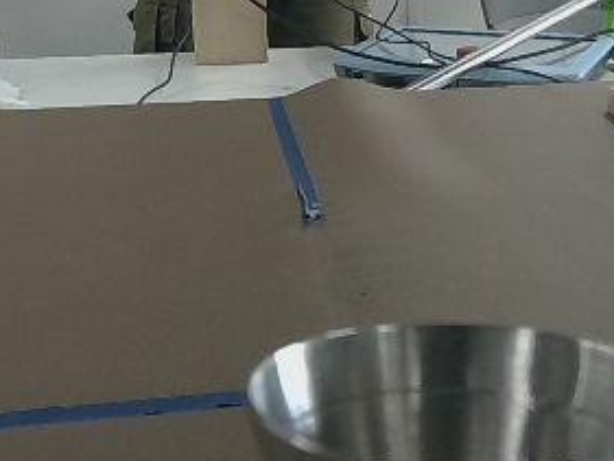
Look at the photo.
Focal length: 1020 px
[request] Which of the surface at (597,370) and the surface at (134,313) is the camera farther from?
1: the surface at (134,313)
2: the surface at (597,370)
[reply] 1
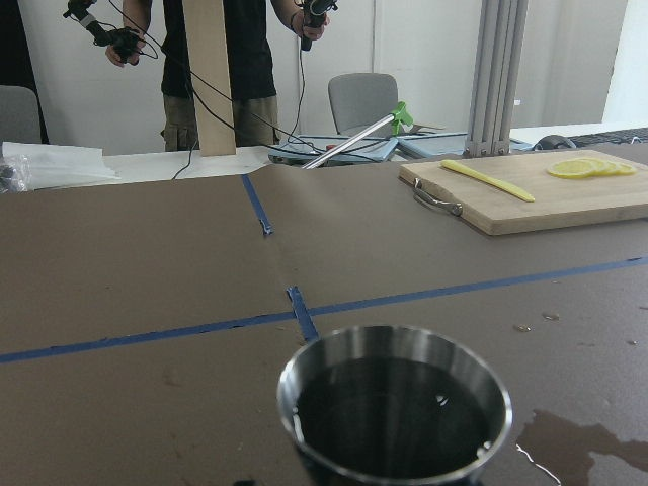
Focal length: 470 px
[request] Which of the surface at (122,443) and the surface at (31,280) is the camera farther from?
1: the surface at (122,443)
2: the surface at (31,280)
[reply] 2
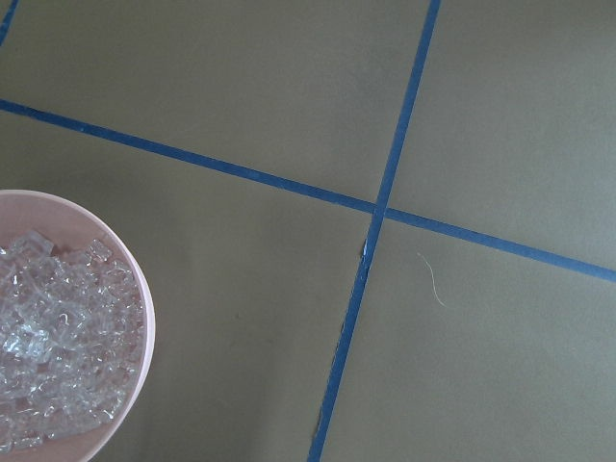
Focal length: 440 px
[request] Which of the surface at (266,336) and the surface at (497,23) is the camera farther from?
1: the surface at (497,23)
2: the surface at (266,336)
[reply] 1
